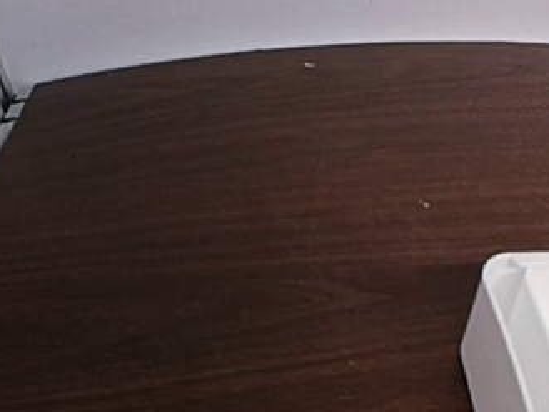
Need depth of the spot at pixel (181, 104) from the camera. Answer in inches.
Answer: I'd estimate 13.6 in.
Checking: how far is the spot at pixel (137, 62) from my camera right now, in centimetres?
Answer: 42.9 cm, roughly.
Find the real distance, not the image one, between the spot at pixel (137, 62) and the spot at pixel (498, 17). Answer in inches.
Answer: Roughly 11.5 in in a straight line.
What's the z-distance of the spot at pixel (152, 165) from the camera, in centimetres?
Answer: Maybe 29.4 cm.
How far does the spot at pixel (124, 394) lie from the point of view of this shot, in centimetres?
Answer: 18.6 cm from the camera.
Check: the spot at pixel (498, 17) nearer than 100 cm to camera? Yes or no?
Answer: Yes
